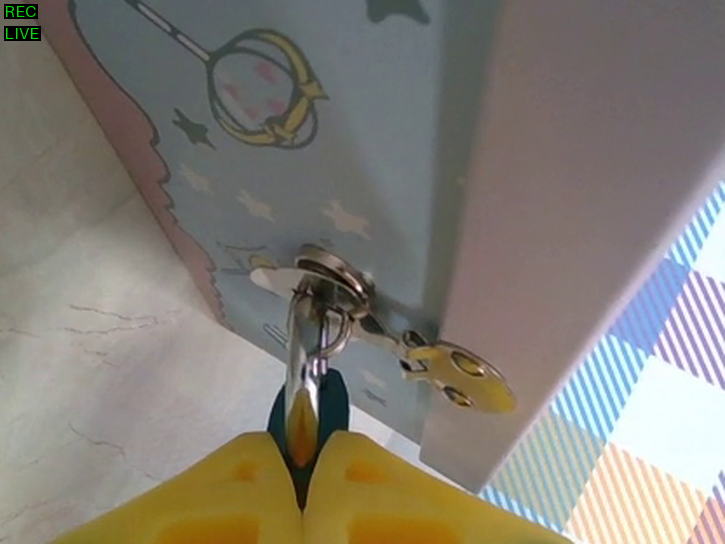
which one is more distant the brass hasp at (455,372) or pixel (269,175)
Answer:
brass hasp at (455,372)
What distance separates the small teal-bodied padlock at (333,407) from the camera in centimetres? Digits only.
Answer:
9.5
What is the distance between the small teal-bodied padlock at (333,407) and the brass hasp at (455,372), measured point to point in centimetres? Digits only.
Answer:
1.9
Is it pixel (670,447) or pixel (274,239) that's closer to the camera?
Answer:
pixel (274,239)
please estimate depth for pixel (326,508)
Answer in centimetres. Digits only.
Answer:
7.3
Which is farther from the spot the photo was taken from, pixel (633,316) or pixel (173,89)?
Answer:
pixel (633,316)
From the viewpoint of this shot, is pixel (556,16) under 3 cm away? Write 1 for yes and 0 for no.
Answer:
0
